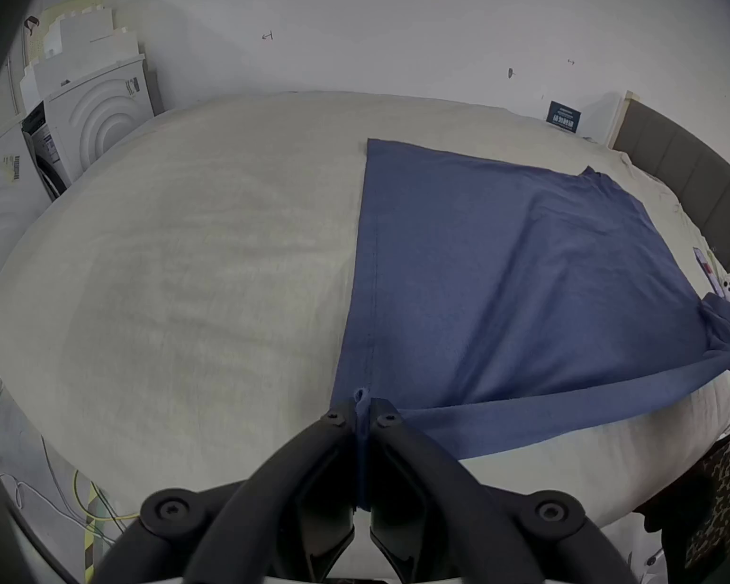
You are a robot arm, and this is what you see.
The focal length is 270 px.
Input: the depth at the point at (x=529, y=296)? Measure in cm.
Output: Estimated at 22.3cm.
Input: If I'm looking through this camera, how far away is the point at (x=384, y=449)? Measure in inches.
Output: That's 3.0in.
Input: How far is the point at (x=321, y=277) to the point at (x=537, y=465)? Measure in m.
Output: roughly 0.235m
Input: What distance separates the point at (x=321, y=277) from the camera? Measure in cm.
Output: Around 23.6cm.
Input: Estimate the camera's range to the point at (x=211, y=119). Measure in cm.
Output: I'd estimate 57.6cm.
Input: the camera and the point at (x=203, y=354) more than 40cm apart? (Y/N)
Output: N
